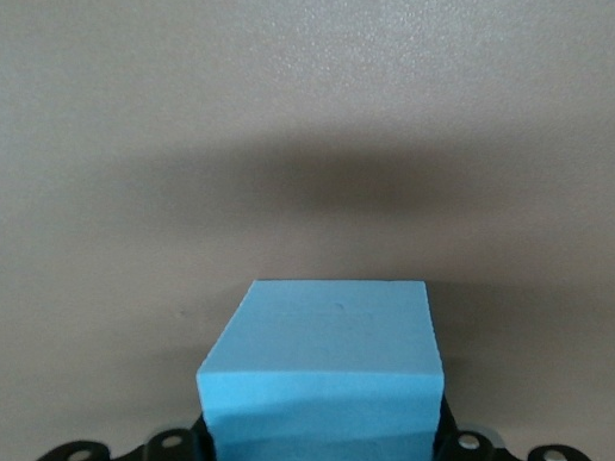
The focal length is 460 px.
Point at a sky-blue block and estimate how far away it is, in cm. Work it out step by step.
Pixel: (320, 380)
Edges: (199, 391), (442, 391)
Size in the image = 442 − 199 = 243 px
Physical size ≈ 6.0 cm
Distance from the camera = focal length × physical size ÷ size in the image = 460 × 6.0 ÷ 243 = 11.4 cm
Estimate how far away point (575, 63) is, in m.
0.14
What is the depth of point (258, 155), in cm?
14.7
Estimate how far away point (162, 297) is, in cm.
16.4
